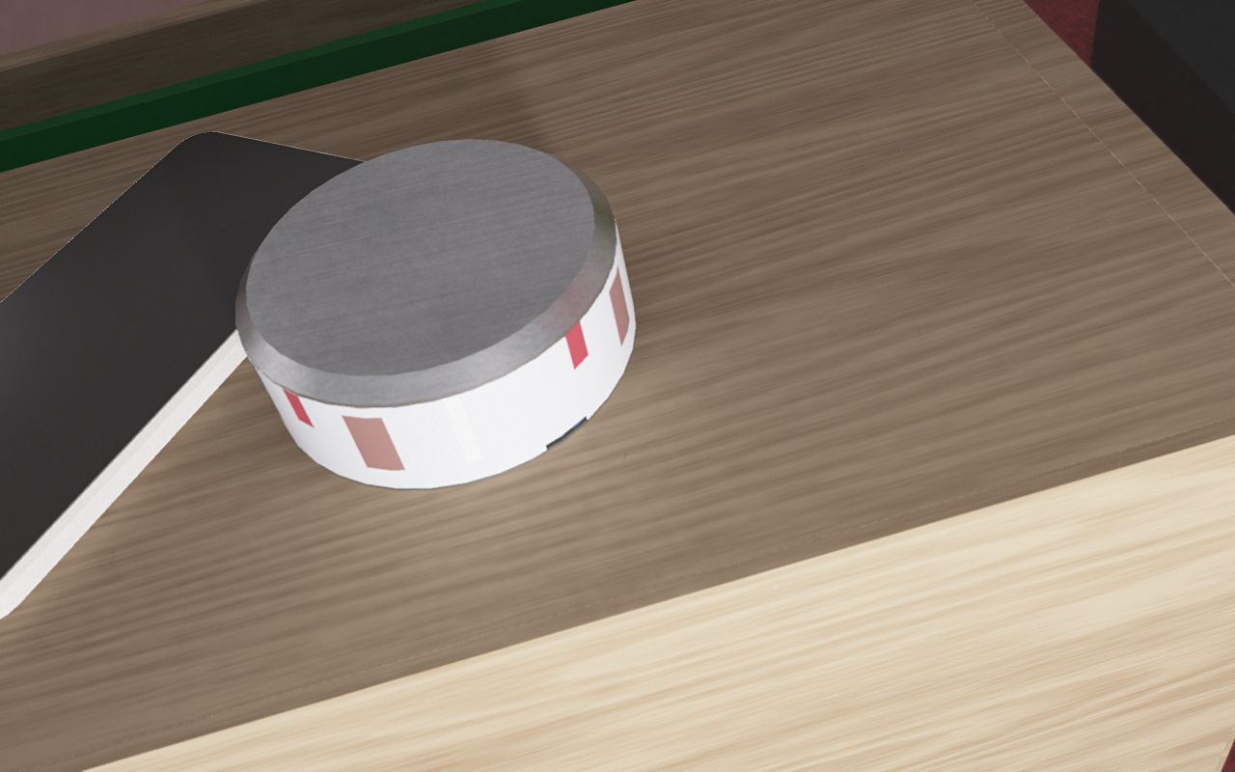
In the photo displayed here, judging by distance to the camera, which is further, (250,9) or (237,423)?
(250,9)

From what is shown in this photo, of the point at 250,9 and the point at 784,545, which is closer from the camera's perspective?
the point at 784,545

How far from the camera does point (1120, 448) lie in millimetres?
239

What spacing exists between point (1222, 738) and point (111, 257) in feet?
1.089

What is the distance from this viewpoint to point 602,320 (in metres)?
0.253

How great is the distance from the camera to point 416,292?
0.827 ft

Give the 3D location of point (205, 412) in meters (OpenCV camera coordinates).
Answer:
(-0.098, 0.006, 0.289)

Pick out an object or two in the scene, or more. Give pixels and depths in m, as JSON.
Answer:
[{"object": "can", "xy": [440, 314], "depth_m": 0.246}]

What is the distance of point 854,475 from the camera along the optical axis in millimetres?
245

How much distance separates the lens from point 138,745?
22.9 cm

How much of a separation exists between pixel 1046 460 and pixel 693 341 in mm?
82

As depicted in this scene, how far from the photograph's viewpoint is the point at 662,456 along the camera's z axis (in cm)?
25.7

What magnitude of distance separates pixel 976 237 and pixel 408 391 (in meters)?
0.140

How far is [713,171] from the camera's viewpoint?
1.053 ft

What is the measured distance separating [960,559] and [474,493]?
0.332 ft

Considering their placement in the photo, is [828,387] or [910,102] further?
[910,102]

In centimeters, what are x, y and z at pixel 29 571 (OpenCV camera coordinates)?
(-12.4, 3.9, 25.7)

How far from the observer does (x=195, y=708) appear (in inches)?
9.17
